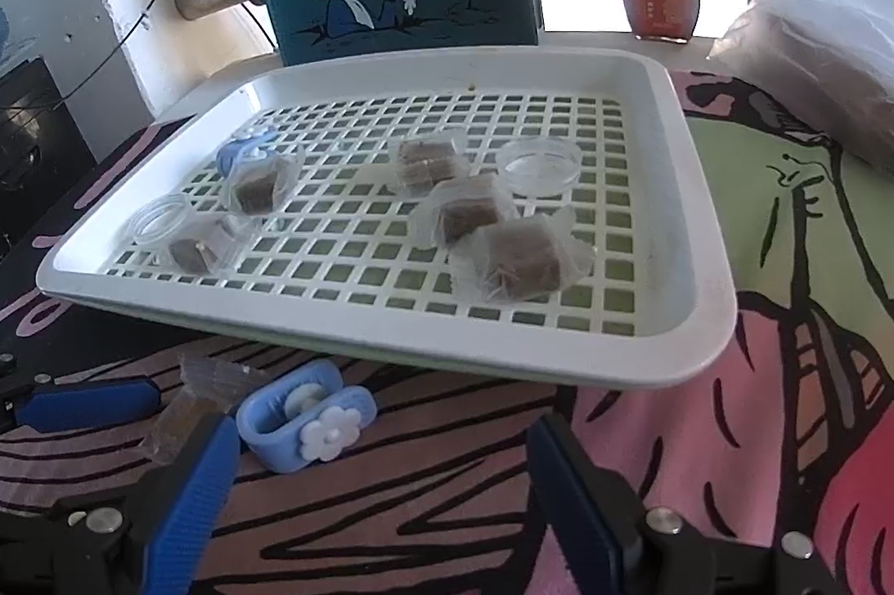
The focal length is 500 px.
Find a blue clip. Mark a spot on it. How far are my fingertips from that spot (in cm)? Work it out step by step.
Where the fingertips would meet: pixel (386, 425), depth ~ 12.9 cm
Blue clip: pixel (280, 437), depth ~ 14.3 cm
Ahead = object depth - fingertip depth = 14.3 - 12.9 = 1.4 cm
Right of the fingertips ~ -3.1 cm
Down from the fingertips ~ 0.8 cm
Straight-line distance = sqrt(ahead**2 + right**2 + down**2) = sqrt(1.4**2 + (-3.1)**2 + 0.8**2) = 3.5 cm
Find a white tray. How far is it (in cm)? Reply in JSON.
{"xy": [335, 275], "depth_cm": 20.5}
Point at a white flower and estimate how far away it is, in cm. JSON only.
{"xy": [335, 430], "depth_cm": 14.9}
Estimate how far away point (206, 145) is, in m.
0.33
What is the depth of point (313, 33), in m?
0.45
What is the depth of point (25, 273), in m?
0.30
